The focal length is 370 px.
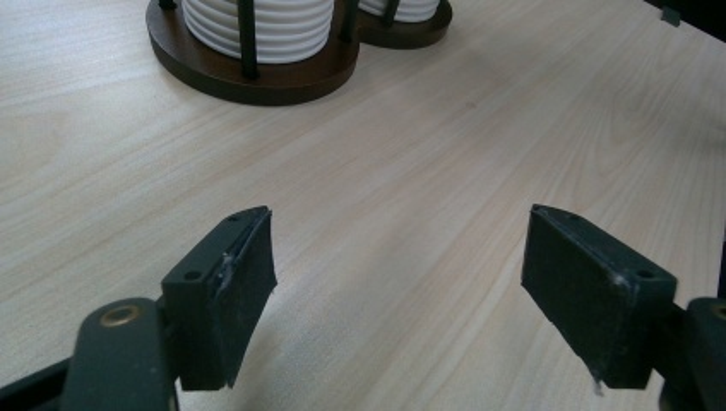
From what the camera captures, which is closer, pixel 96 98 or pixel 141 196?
pixel 141 196

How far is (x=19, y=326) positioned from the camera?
0.335 feet

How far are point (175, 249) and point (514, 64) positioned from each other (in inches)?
9.85

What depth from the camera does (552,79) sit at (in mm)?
266

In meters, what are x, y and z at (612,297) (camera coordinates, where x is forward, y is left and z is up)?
(0.062, -0.042, -0.015)

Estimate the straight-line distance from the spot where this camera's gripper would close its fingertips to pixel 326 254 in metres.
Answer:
0.036

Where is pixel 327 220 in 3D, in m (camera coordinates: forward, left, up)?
(0.148, 0.014, -0.006)

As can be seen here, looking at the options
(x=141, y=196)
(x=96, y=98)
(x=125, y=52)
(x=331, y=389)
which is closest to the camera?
(x=331, y=389)

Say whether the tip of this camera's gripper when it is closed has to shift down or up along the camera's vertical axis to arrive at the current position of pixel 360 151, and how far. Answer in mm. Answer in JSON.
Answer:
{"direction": "up", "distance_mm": 33}

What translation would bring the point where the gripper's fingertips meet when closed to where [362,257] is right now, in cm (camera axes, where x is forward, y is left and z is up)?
(2.8, 1.0, -1.2)

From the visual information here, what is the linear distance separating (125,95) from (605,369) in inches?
7.49

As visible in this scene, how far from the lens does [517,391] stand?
126 mm

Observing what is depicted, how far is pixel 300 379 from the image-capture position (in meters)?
0.111

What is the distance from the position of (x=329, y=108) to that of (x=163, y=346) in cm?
15.1

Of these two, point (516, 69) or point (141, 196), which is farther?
point (516, 69)

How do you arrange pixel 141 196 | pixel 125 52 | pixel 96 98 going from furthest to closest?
pixel 125 52, pixel 96 98, pixel 141 196

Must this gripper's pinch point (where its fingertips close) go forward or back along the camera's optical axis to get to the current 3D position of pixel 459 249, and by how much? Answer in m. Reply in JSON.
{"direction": "forward", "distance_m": 0.042}

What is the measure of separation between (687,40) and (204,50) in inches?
19.49

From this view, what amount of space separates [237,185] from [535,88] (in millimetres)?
210

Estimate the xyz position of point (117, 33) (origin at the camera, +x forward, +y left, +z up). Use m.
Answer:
(0.182, 0.122, 0.085)

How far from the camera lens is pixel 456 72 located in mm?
238

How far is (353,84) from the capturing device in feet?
0.668

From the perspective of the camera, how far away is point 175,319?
2.47 inches

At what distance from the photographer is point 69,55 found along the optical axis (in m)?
0.166

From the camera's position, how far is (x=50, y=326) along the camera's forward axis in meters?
0.104

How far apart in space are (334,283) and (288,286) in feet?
0.053

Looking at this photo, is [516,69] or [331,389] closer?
[331,389]
